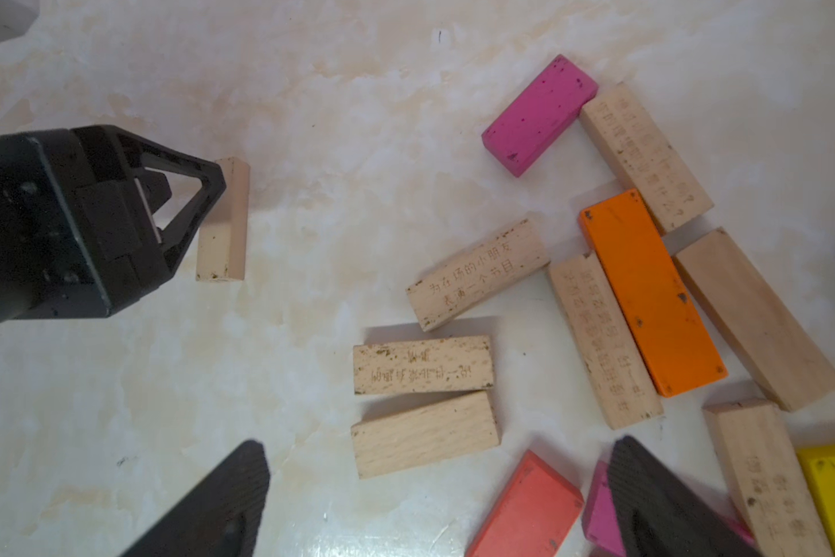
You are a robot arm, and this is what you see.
does the gripper need to shift right to line up with the plain wooden block located at column 487, row 268
Yes or no? Yes
Left or right of the claw is the orange block located at column 682, row 359? That's right.
camera to the plain wooden block located at column 487, row 268 distance pls The depth is 20.3cm.
